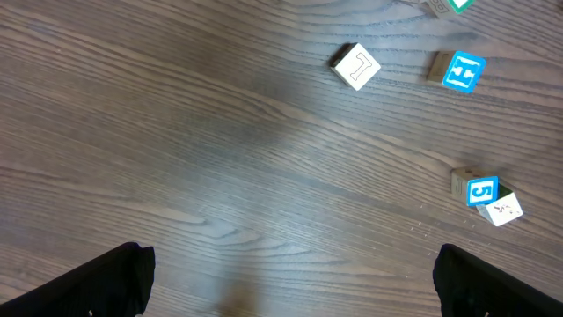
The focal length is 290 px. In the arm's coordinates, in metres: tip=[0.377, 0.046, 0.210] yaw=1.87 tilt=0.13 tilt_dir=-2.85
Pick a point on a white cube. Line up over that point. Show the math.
White cube: at (356, 66)
Going straight down, the gripper lands at: (281, 125)
Gap right in the image ≈ 0.066 m
Gap up in the image ≈ 0.061 m
Image right, in the arm's axes = (cos(yaw), sin(yaw)) = (cos(1.87), sin(1.87)) = (-0.295, 0.956)
Image up, in the arm's axes = (-sin(yaw), cos(yaw)) = (-0.956, -0.295)
Move = gap right · image right + gap up · image up = 0.066 · (-0.295, 0.956) + 0.061 · (-0.956, -0.295) = (-0.078, 0.045) m
Goal = tip + move = (0.377, 0.046) + (-0.078, 0.045) = (0.299, 0.091) m
Distance to move = √((-0.078)² + 0.045²) = 0.090 m
Lined up before the move (within 0.02 m)? 0.090 ≥ 0.02, so no
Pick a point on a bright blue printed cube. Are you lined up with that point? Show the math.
Bright blue printed cube: at (458, 67)
Going straight down, the gripper lands at: (281, 125)
Gap right in the image ≈ 0.156 m
Gap up in the image ≈ 0.062 m
Image right, in the arm's axes = (cos(yaw), sin(yaw)) = (cos(1.87), sin(1.87)) = (-0.295, 0.956)
Image up, in the arm's axes = (-sin(yaw), cos(yaw)) = (-0.956, -0.295)
Move = gap right · image right + gap up · image up = 0.156 · (-0.295, 0.956) + 0.062 · (-0.956, -0.295) = (-0.105, 0.131) m
Goal = tip + move = (0.377, 0.046) + (-0.105, 0.131) = (0.272, 0.177) m
Distance to move = √((-0.105)² + 0.131²) = 0.168 m
Lined up (within 0.02 m)? 0.168 ≥ 0.02, so no
